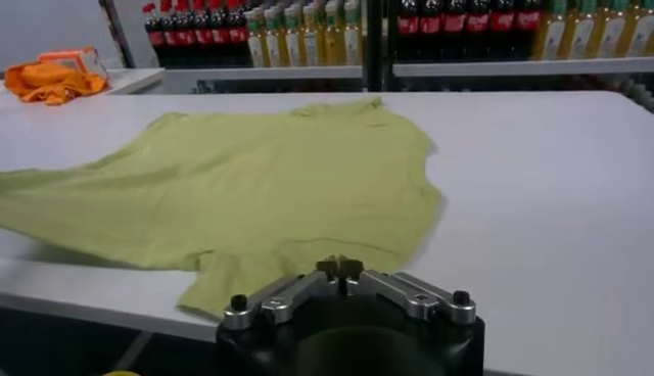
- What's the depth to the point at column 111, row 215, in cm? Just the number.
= 41.8
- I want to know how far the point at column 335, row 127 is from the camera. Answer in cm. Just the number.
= 58.6
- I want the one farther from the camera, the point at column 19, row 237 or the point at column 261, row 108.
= point at column 261, row 108
